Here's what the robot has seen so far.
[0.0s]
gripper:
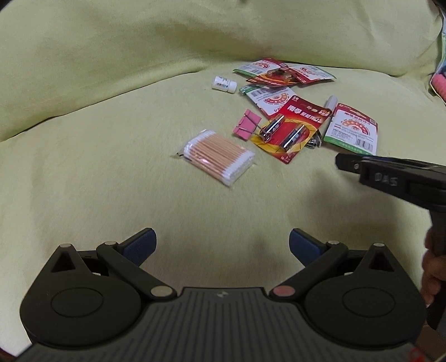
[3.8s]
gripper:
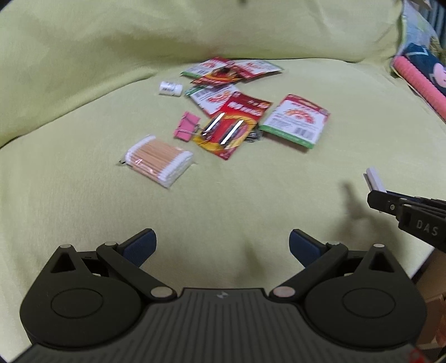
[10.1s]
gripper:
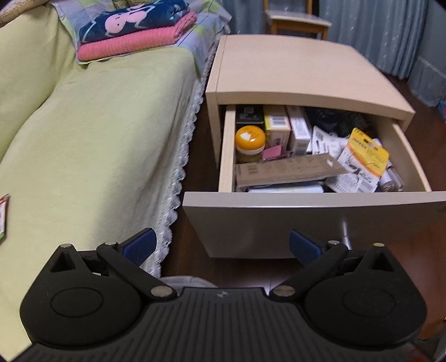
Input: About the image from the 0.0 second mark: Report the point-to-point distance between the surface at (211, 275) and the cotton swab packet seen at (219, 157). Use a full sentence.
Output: The distance separating the surface at (211, 275) and the cotton swab packet seen at (219, 157) is roughly 5.1 inches.
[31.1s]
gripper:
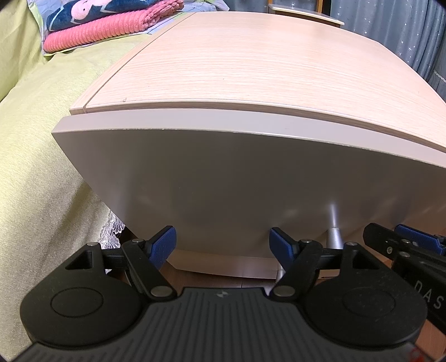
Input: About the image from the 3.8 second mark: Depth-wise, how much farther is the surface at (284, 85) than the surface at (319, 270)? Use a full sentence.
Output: Seen from the camera, the surface at (284, 85) lies further off than the surface at (319, 270) by about 12.3 inches.
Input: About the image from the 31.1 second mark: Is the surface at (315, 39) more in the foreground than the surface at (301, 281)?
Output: no
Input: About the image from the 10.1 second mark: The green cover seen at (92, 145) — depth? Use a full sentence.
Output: The camera is separated from the green cover seen at (92, 145) by 13.0 inches.
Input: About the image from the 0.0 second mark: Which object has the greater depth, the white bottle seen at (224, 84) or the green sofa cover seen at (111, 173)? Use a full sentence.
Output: Depth comparison of the white bottle seen at (224, 84) and the green sofa cover seen at (111, 173): the farther is the white bottle.
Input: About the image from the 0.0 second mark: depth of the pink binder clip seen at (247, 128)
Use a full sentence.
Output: The pink binder clip seen at (247, 128) sits 11.5 inches from the camera.
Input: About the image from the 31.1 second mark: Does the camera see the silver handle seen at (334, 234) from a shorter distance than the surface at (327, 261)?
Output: no
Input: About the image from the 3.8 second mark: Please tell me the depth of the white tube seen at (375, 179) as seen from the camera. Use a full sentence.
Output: The distance between the lens and the white tube seen at (375, 179) is 7.2 inches.
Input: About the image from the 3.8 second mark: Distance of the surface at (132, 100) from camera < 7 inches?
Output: no
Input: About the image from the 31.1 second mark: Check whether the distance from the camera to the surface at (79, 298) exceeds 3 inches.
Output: no
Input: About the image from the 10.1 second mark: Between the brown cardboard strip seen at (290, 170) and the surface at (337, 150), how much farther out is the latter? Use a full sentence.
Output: The surface at (337, 150) is more remote from the camera than the brown cardboard strip seen at (290, 170) by 1.9 inches.
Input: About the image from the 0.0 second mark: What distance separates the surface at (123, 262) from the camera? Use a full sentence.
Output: From where the picture was taken, the surface at (123, 262) is about 2.9 inches away.
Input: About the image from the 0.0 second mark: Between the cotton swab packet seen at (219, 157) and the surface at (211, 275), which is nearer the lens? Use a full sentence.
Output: Comparing how far the surface at (211, 275) and the cotton swab packet seen at (219, 157) are from the camera, the nearer is the surface at (211, 275).
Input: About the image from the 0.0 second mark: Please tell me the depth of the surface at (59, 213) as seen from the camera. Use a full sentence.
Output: From where the picture was taken, the surface at (59, 213) is about 8.1 inches away.
